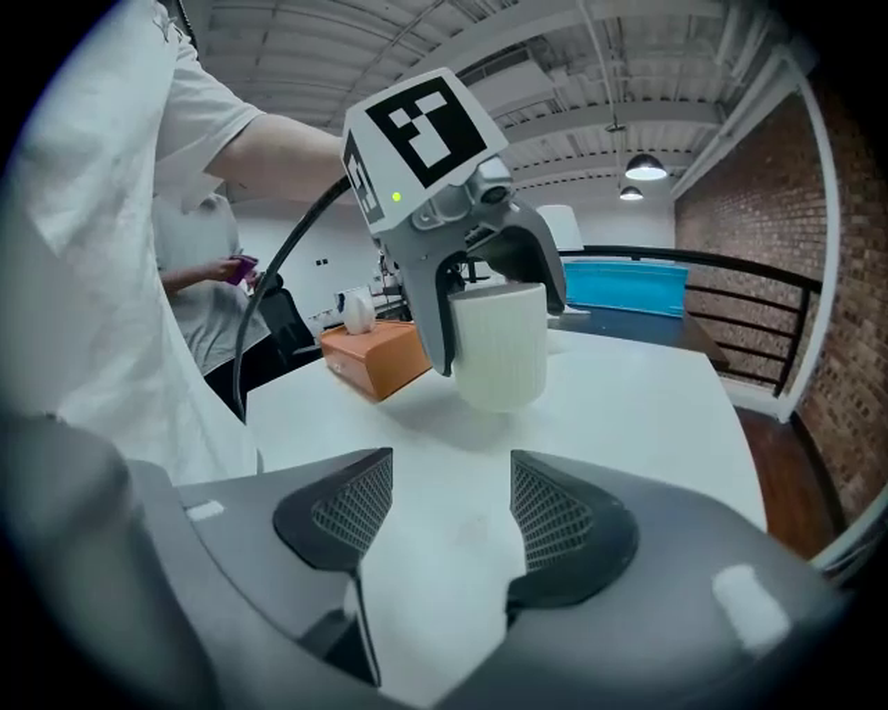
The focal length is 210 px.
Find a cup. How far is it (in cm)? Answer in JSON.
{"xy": [497, 322], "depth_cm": 13.4}
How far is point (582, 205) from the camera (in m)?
3.57
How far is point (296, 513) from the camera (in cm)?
4.5
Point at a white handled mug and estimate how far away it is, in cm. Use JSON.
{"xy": [355, 301], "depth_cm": 38.3}
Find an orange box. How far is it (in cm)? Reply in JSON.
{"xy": [383, 358], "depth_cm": 30.2}
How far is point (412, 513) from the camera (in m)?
0.15
